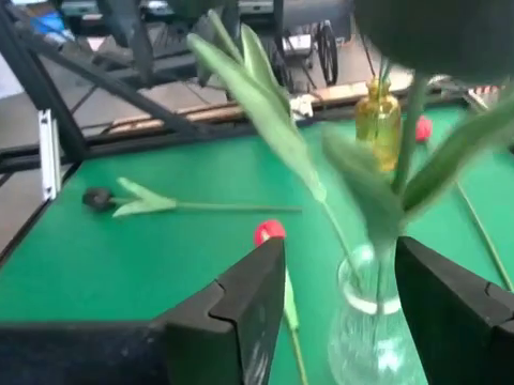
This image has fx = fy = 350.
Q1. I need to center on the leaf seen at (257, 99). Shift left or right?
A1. For the leaf seen at (257, 99), it's left.

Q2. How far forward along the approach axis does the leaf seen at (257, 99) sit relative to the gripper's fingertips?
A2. Around 6.1 cm forward.

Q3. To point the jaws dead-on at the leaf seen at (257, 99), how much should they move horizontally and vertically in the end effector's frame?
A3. Move 3.3 cm left and 4.1 cm up.

